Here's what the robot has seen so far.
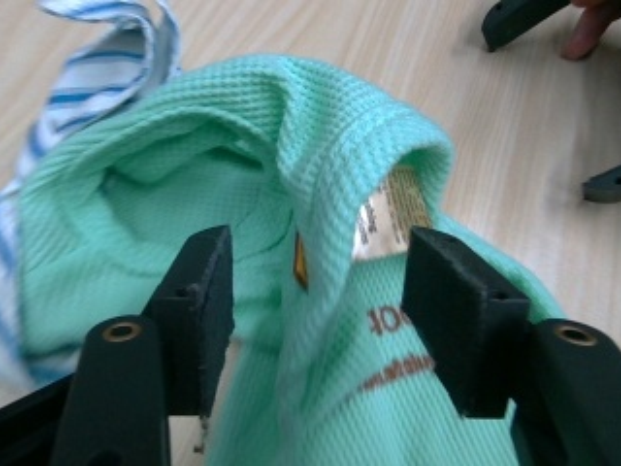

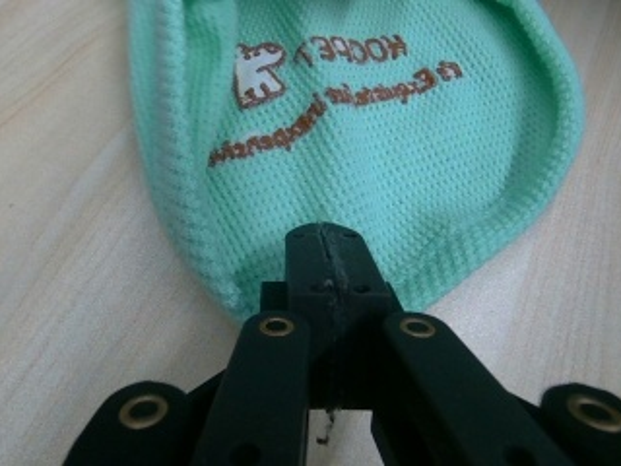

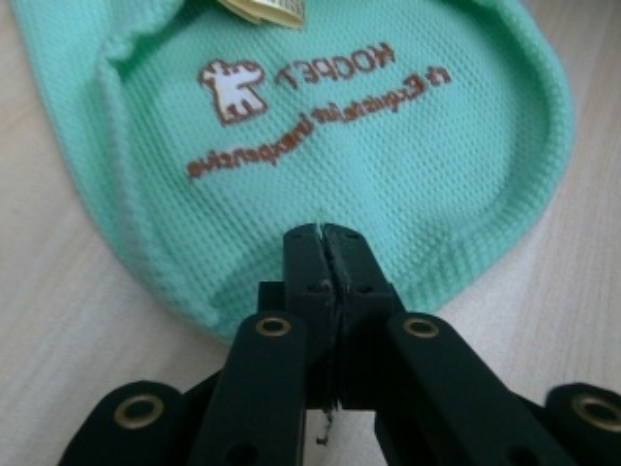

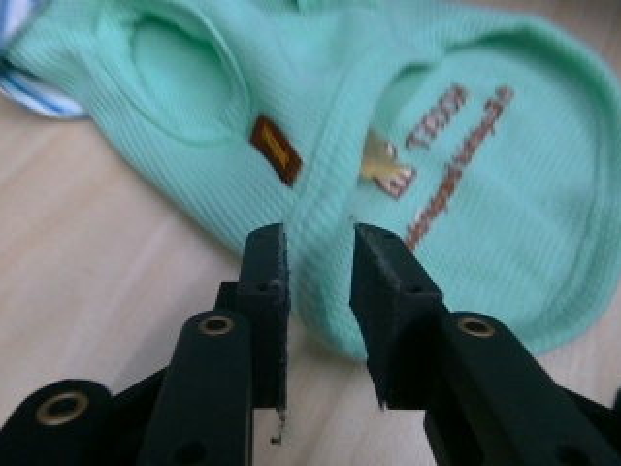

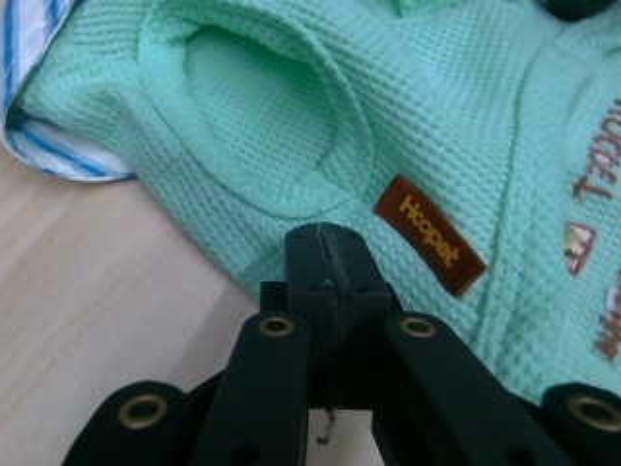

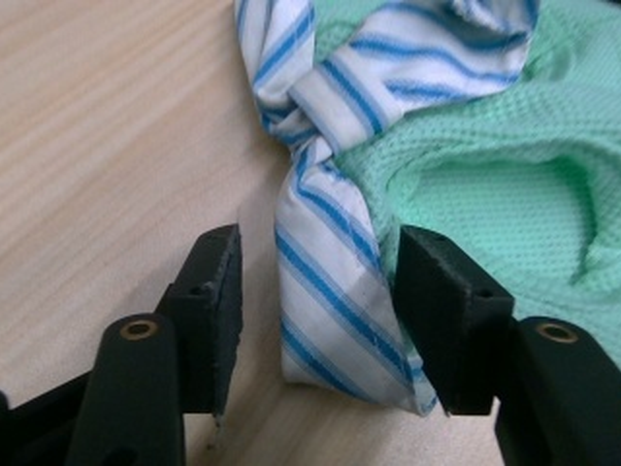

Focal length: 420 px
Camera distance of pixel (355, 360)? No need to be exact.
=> 9 centimetres.
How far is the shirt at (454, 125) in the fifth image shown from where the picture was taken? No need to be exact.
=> 11 centimetres.
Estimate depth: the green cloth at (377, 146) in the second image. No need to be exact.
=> 11 centimetres.
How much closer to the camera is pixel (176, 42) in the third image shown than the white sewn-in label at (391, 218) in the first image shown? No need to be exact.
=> 2 centimetres.
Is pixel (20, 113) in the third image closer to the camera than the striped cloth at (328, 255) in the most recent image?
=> No.
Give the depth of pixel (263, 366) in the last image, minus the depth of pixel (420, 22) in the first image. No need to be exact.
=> -12 centimetres.
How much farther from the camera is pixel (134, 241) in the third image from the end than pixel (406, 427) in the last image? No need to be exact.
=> 4 centimetres.
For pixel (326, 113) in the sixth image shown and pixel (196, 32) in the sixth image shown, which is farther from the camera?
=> Pixel (196, 32) in the sixth image shown.
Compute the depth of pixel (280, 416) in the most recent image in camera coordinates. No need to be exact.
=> 11 centimetres.
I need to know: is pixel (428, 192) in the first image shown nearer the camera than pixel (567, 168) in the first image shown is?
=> Yes.
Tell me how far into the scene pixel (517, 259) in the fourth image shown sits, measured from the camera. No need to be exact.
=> 15 centimetres.
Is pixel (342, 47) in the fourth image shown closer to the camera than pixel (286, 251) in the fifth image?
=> No.
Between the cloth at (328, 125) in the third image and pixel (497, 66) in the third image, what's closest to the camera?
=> The cloth at (328, 125) in the third image.
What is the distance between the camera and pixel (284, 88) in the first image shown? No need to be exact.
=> 13 centimetres.
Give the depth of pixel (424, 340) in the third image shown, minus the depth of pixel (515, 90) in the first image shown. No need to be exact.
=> -15 centimetres.
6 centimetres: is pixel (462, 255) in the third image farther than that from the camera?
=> Yes.
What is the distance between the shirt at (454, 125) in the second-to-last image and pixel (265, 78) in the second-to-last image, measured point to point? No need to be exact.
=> 6 centimetres.
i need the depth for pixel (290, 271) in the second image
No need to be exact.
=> 8 centimetres.
